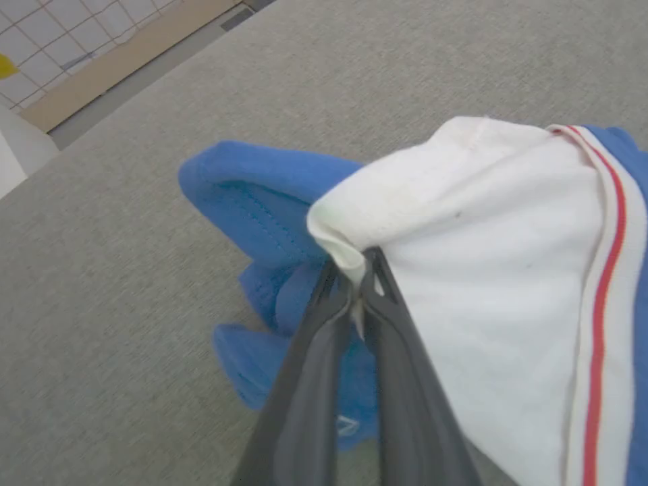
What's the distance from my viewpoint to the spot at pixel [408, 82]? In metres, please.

Roughly 0.183 m from the viewpoint.

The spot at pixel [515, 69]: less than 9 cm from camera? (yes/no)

no

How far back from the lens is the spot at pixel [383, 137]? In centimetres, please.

The spot at pixel [383, 137] sits about 17.4 cm away.

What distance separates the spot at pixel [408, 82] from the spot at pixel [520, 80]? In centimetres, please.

Around 6.6 cm.

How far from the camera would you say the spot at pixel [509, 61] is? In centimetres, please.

Roughly 18.4 cm.

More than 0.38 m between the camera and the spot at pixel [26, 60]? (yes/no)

yes

